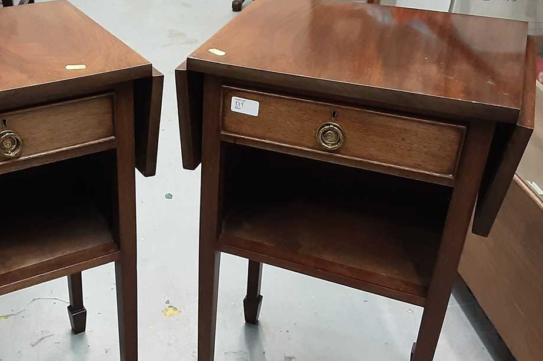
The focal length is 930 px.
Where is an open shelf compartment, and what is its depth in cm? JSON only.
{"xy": [332, 221], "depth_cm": 148.8}
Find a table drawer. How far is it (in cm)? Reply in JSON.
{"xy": [343, 134], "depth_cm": 126.8}
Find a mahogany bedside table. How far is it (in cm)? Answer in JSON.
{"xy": [352, 155], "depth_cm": 127.7}
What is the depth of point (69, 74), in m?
1.260
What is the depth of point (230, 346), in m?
1.797
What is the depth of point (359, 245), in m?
1.428
